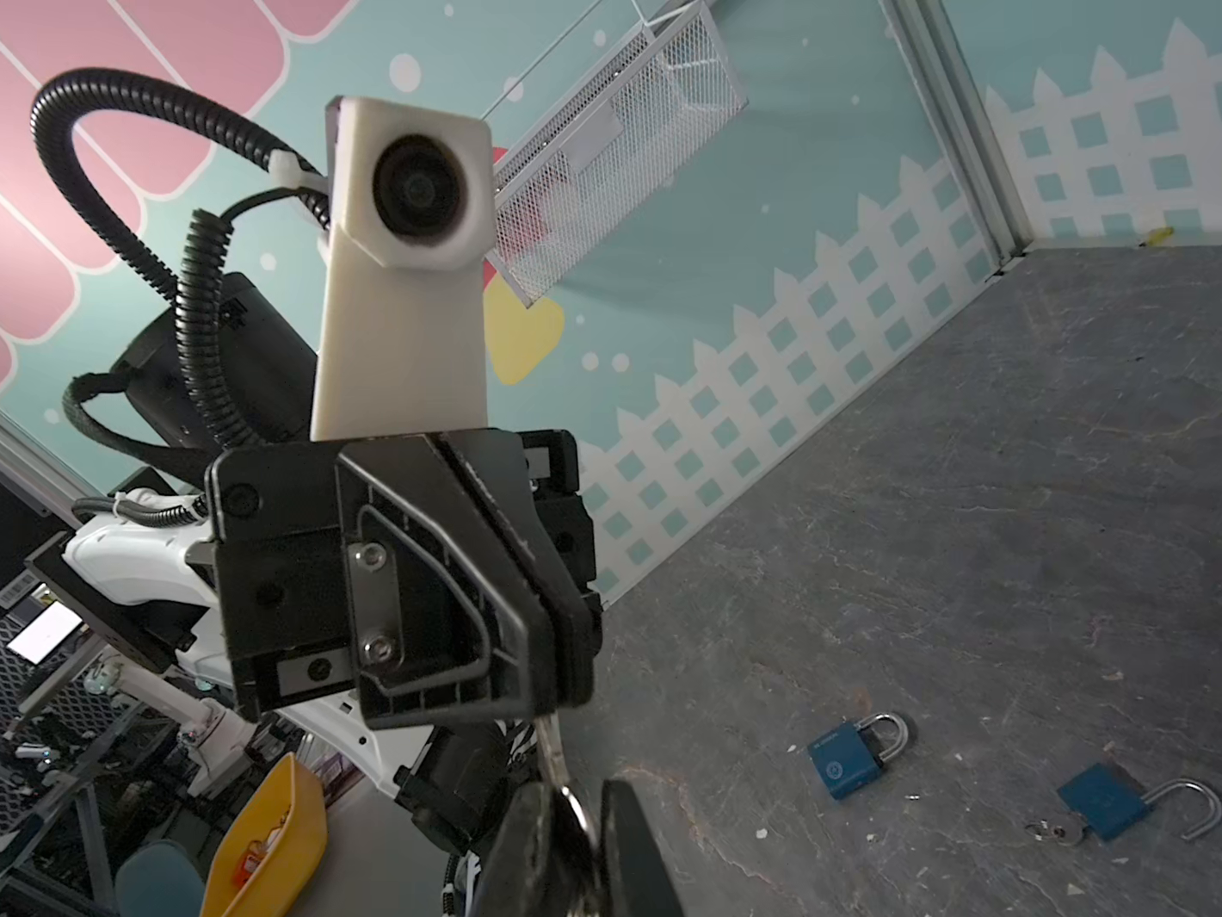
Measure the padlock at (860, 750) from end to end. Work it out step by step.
Real span ≈ 6.6 cm
Edges: (819, 774), (906, 724)
Apparent span = sqrt((906 - 819)^2 + (774 - 724)^2) = 100 px
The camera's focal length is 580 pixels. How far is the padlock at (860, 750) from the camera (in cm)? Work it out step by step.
Depth = focal length * real span / apparent span = 580 * 6.6 / 100 = 38.3 cm
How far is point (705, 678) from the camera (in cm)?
52.8
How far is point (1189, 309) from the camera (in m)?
0.45
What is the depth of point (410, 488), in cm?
11.9
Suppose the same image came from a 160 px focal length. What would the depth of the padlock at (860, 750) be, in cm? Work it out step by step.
Depth = focal length * real span / apparent span = 160 * 6.6 / 100 = 10.6 cm
